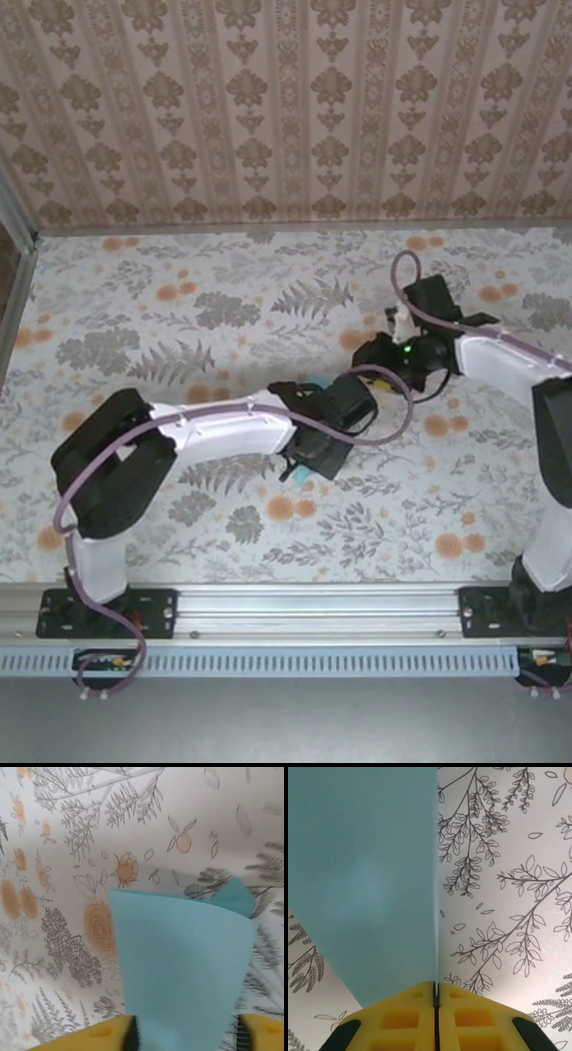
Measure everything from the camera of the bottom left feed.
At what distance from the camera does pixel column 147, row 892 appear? 17.9 centimetres.
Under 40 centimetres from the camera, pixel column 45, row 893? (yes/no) Yes.
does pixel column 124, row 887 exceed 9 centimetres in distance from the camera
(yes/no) Yes.
